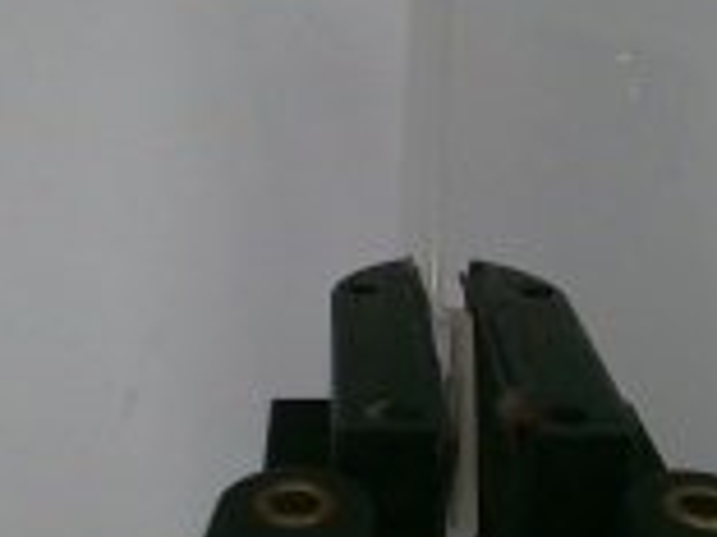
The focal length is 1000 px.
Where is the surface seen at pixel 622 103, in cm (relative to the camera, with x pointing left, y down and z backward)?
(-3.5, -2.2, -13.4)

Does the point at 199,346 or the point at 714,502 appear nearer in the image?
the point at 714,502

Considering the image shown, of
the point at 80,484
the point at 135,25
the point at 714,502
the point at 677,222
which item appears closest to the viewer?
the point at 714,502

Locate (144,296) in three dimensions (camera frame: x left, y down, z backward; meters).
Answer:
(0.036, 0.005, -0.170)

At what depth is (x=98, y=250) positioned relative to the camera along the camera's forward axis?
0.173 m

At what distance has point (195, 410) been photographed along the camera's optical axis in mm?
161

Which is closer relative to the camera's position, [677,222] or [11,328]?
[677,222]

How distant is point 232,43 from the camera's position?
19.8 cm

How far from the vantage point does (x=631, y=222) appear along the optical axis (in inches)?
4.88

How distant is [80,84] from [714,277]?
0.402 ft

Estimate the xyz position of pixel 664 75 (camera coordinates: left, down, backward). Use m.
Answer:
(-0.042, -0.026, -0.138)

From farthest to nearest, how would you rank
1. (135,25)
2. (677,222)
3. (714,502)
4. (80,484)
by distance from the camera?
1. (135,25)
2. (80,484)
3. (677,222)
4. (714,502)

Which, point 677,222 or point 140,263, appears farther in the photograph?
point 140,263

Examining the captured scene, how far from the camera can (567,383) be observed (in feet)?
0.215

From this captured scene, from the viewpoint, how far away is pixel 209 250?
175mm

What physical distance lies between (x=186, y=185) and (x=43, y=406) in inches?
1.86

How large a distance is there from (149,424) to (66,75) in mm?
73

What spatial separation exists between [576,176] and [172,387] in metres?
0.075

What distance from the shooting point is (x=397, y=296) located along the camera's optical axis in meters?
0.081

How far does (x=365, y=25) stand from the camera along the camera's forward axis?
0.204 metres

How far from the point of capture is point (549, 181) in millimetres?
125
